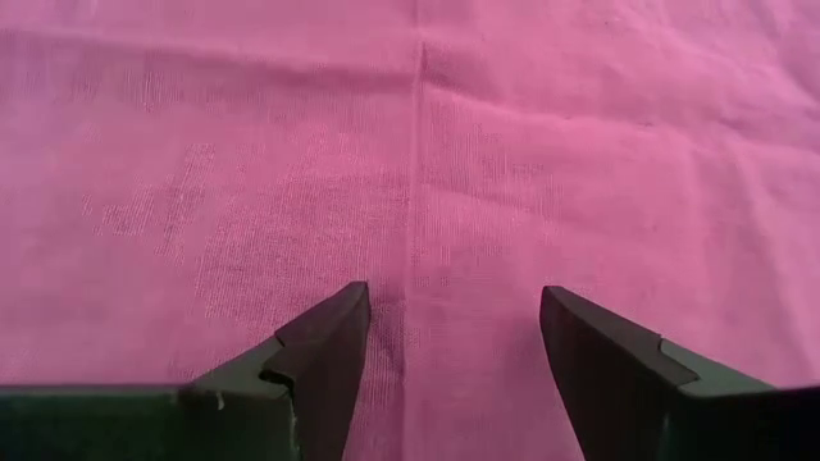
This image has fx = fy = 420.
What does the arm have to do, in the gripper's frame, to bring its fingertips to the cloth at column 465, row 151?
Right: 0.6 cm / up: 3.3 cm / forward: 3.8 cm
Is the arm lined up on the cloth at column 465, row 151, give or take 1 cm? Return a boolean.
False
